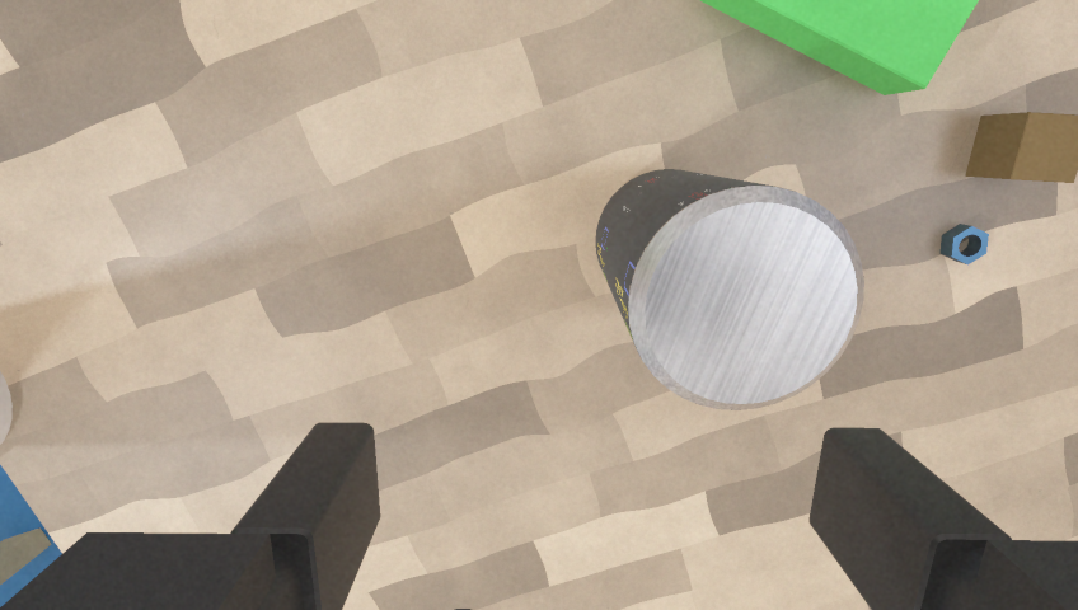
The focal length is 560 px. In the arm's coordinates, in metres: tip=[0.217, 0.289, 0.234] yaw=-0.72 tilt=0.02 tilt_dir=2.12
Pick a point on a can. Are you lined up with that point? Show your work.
Can: pixel (730, 285)
Where the gripper would land: (565, 265)
Gap right in the image ≈ 0.041 m
Gap up in the image ≈ 0.021 m, ignoring height (the point only appears below the landing spot because of the viewpoint)
Image right, in the arm's axes = (cos(yaw), sin(yaw)) = (cos(-0.72), sin(-0.72)) = (0.752, -0.659)
Image up, in the arm's axes = (-sin(yaw), cos(yaw)) = (0.659, 0.752)
Move = gap right × image right + gap up × image up = 0.041 × (0.752, -0.659) + 0.021 × (0.659, 0.752) = (0.045, -0.011) m
Target = tip + move = (0.217, 0.289) + (0.045, -0.011) = (0.262, 0.278) m
Distance to move = √(0.045² + (-0.011)²) = 0.046 m
Lined up (within 0.02 m)? 0.046 ≥ 0.02, so no
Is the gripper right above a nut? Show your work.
Nut: pixel (973, 247)
Where the gripper would land: (565, 265)
Gap right in the image ≈ 0.194 m
Gap up in the image ≈ 0.014 m
Image right, in the arm's axes = (cos(yaw), sin(yaw)) = (cos(-0.72), sin(-0.72)) = (0.752, -0.659)
Image up, in the arm's axes = (-sin(yaw), cos(yaw)) = (0.659, 0.752)
Move = gap right × image right + gap up × image up = 0.194 × (0.752, -0.659) + 0.014 × (0.659, 0.752) = (0.155, -0.117) m
Target = tip + move = (0.217, 0.289) + (0.155, -0.117) = (0.372, 0.172) m
Distance to move = √(0.155² + (-0.117)²) = 0.194 m
Lined up (within 0.02 m)? 0.194 ≥ 0.02, so no
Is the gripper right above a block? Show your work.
Block: pixel (1026, 148)
Where the gripper would land: (565, 265)
Gap right in the image ≈ 0.188 m
Gap up in the image ≈ 0.060 m
Image right, in the arm's axes = (cos(yaw), sin(yaw)) = (cos(-0.72), sin(-0.72)) = (0.752, -0.659)
Image up, in the arm's axes = (-sin(yaw), cos(yaw)) = (0.659, 0.752)
Move = gap right × image right + gap up × image up = 0.188 × (0.752, -0.659) + 0.060 × (0.659, 0.752) = (0.181, -0.079) m
Target = tip + move = (0.217, 0.289) + (0.181, -0.079) = (0.398, 0.210) m
Distance to move = √(0.181² + (-0.079)²) = 0.197 m
Lined up (within 0.02 m)? 0.197 ≥ 0.02, so no
